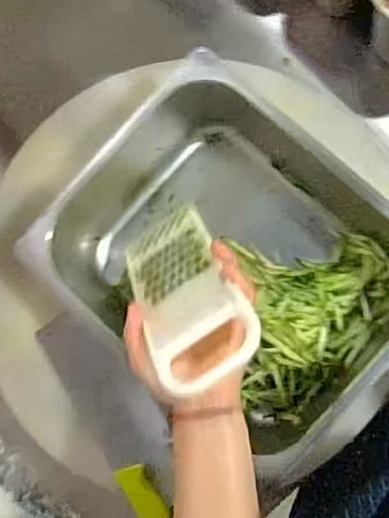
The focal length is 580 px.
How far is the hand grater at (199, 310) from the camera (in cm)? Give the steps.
Edges: (168, 214), (240, 375)
Real span ≈ 15.5 cm
Span in the image = √((240 - 168)² + (375 - 214)²) = 176 px
Depth = focal length · real span / span in the image = 580 · 15.5 / 176 = 51.1 cm
